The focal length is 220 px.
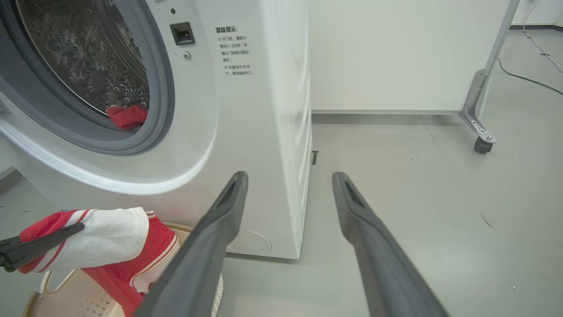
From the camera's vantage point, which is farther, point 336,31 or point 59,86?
point 336,31

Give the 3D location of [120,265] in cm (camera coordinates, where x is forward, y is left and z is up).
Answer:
(31.0, 23.6, -13.4)

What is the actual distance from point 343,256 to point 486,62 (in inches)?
29.45

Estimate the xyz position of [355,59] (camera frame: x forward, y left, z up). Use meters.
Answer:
(0.708, -0.249, 0.382)

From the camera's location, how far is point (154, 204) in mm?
393

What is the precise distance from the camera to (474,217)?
19.80 inches

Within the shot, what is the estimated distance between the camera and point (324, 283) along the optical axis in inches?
17.08

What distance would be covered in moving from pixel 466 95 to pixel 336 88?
0.439 m

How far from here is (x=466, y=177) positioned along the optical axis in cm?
60.0

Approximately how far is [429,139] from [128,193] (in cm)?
90.3

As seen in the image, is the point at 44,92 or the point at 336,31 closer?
the point at 44,92

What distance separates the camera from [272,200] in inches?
13.38

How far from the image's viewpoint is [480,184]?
0.577 meters

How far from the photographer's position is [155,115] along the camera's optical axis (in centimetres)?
28.2

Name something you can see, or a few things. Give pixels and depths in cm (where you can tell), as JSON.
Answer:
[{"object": "cable", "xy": [527, 79]}, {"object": "castor wheel", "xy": [483, 145], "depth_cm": 65.2}]

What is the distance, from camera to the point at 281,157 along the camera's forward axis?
281 mm

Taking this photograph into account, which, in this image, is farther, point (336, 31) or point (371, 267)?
point (336, 31)

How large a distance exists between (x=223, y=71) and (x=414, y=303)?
0.235 meters
